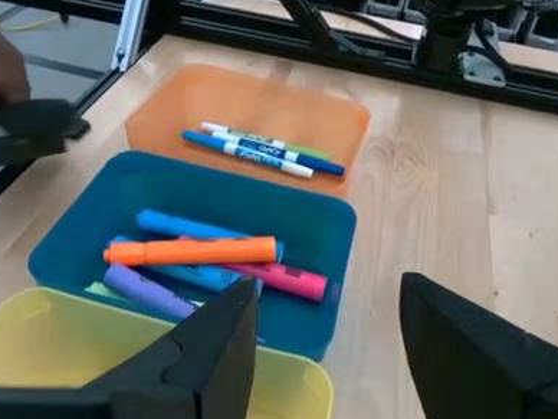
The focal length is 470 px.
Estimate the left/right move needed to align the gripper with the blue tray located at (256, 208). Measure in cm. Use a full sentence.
The horizontal offset in the image from the tool tip to the blue tray located at (256, 208) is 2.9 cm left.
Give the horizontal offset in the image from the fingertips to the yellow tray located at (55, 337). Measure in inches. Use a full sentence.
With respect to the gripper tips, the lateral displacement of the yellow tray located at (55, 337) is 5.8 in left.
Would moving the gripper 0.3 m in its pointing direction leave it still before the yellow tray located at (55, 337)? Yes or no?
No.
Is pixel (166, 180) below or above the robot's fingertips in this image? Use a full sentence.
Pixel (166, 180) appears above the robot's fingertips in the image.
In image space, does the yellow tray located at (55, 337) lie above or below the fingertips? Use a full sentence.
In the picture, the yellow tray located at (55, 337) is below the fingertips.
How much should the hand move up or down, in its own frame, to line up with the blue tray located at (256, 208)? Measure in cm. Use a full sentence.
The gripper's vertical error to the blue tray located at (256, 208), expressed in its own frame, is 6.5 cm down.
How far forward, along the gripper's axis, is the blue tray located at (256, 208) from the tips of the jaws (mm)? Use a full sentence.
Along the gripper's pointing direction, the blue tray located at (256, 208) lies ahead of the fingertips by 235 mm.
